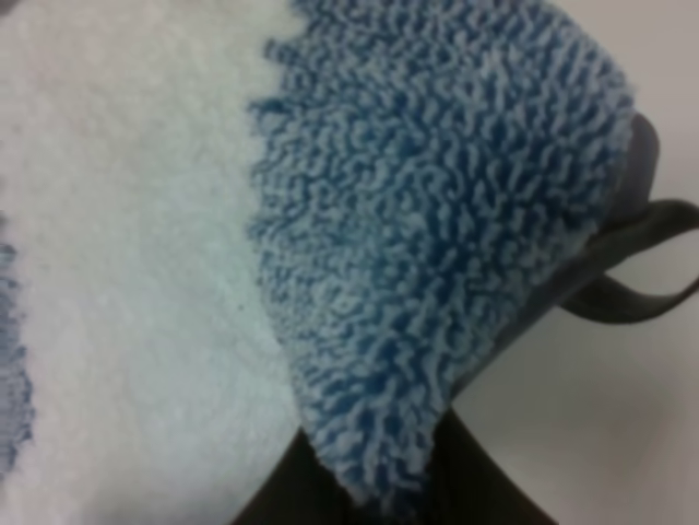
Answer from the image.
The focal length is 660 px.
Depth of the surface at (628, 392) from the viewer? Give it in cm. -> 31cm, roughly.
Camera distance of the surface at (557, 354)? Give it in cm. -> About 30cm.
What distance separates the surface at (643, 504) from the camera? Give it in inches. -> Somewhere near 13in.
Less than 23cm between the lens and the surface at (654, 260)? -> Nope.
